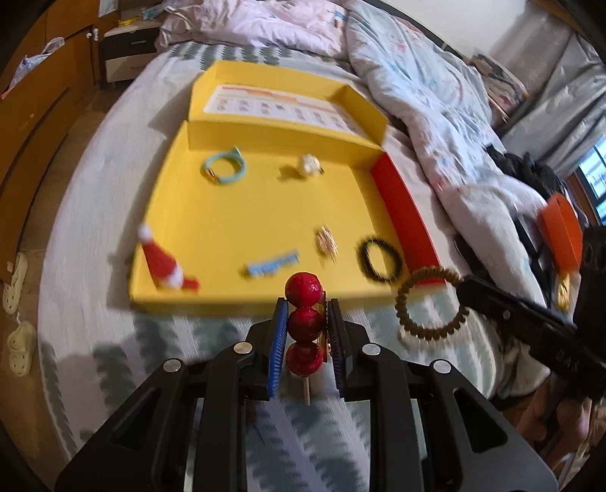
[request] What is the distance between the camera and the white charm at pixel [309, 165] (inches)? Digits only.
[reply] 12.2
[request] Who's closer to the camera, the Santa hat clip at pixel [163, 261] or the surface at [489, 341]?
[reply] Santa hat clip at pixel [163, 261]
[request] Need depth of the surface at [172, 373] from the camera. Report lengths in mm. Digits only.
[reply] 61
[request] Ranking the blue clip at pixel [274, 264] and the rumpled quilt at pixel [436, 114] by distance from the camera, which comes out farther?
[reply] rumpled quilt
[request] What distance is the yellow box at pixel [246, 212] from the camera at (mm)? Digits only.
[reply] 277
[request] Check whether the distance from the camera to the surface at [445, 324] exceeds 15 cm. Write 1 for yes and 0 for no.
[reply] 1
